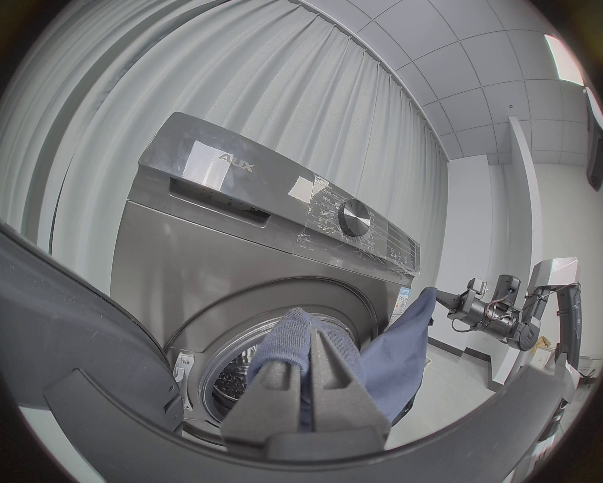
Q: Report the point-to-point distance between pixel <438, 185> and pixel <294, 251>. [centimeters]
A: 257.6
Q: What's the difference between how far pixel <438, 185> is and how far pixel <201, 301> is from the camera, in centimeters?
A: 159.7
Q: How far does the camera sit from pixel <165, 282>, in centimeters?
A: 14.9
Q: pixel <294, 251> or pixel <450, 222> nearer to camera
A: pixel <294, 251>
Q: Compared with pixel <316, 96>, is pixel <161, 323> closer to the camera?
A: yes
